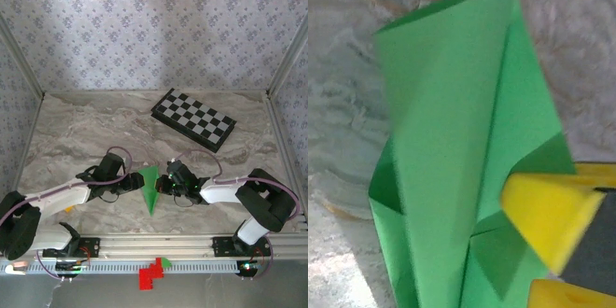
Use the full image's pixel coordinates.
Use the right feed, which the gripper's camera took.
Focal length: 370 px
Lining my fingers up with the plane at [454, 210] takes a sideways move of 1.6 centimetres to the right.
